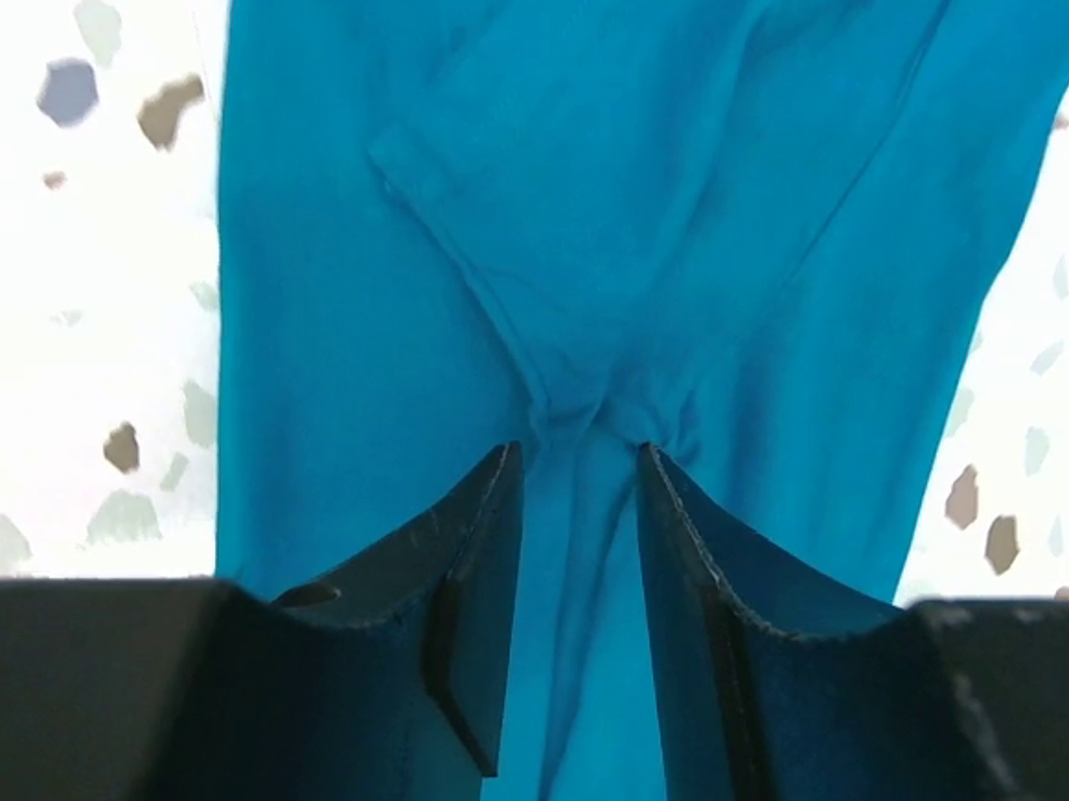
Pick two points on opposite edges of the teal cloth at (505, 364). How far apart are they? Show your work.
Real size ≈ 20.9 cm
Edges: (221, 364), (961, 364)
Size in the image = 961 - 221 = 740 px
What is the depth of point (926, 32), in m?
0.20
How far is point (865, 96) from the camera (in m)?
0.20
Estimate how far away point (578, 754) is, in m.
0.21
